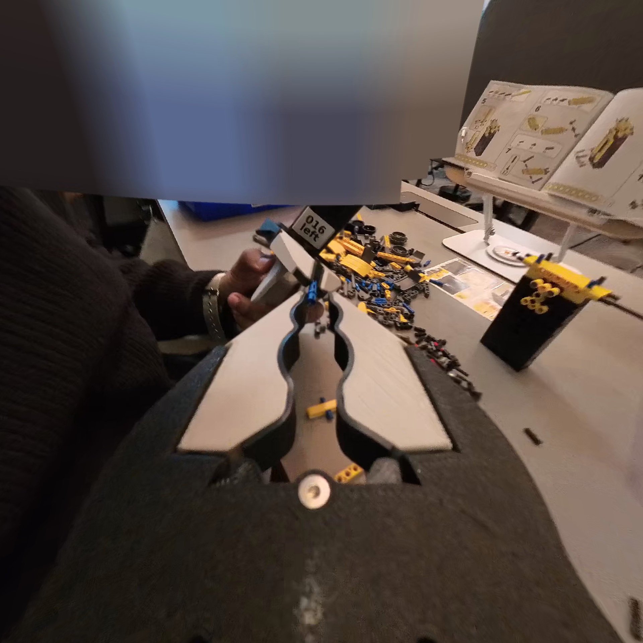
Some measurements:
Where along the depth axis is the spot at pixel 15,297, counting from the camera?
15.0 cm.
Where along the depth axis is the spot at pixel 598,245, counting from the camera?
245.4 cm.
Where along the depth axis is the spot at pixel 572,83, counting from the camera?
37.9 cm.
